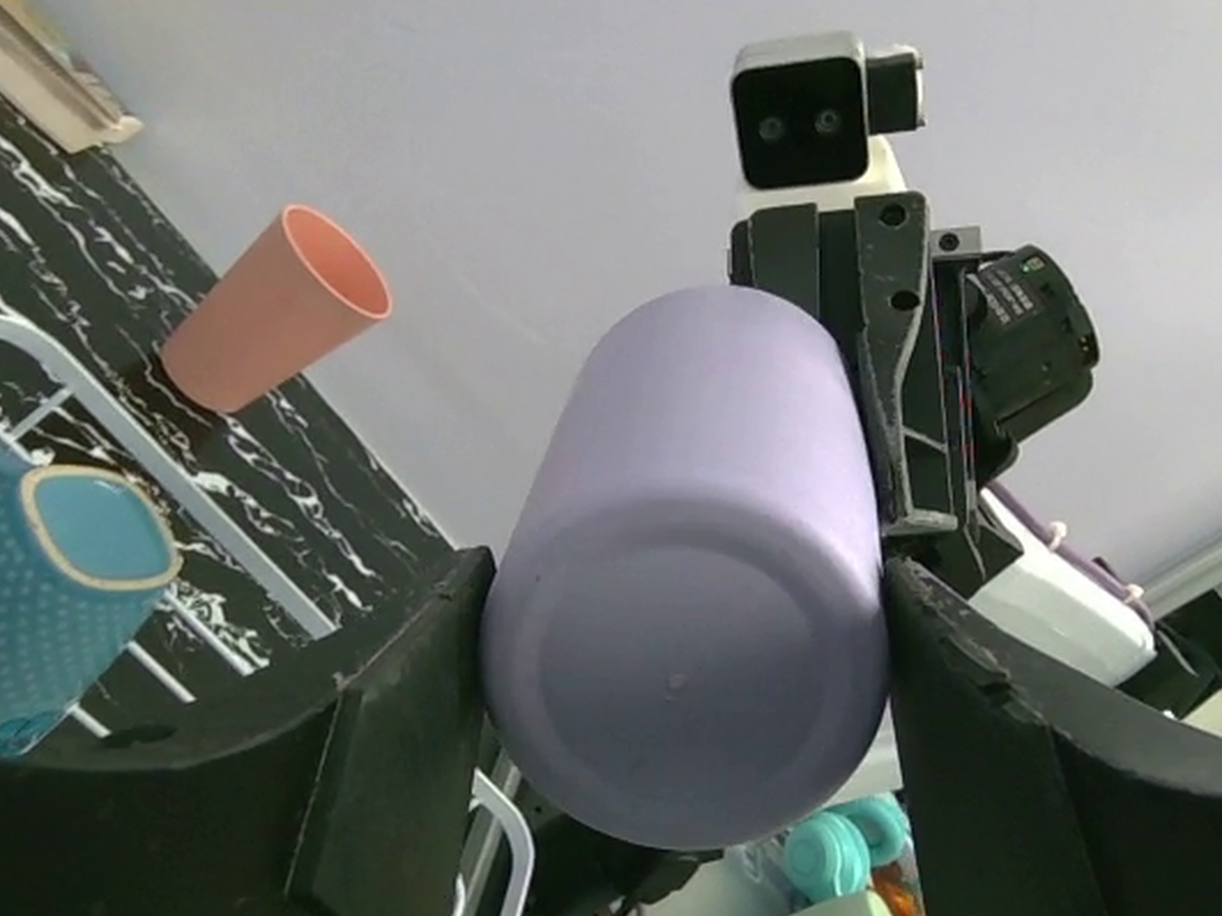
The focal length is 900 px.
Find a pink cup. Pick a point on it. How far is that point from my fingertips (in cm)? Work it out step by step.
Where the fingertips would meet: pixel (693, 578), depth ≈ 14.9 cm
Pink cup: pixel (300, 291), depth ≈ 53.1 cm
Forward = object depth - fingertip depth = 53.1 - 14.9 = 38.2 cm
Right of the fingertips ≈ -23.9 cm
Down from the fingertips ≈ -12.1 cm
Distance = √(forward² + right² + down²) = √(38.2² + (-23.9)² + (-12.1)²) = 46.7 cm
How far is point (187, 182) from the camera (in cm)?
73.9
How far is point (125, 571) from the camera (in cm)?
29.2
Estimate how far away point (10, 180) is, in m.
0.54
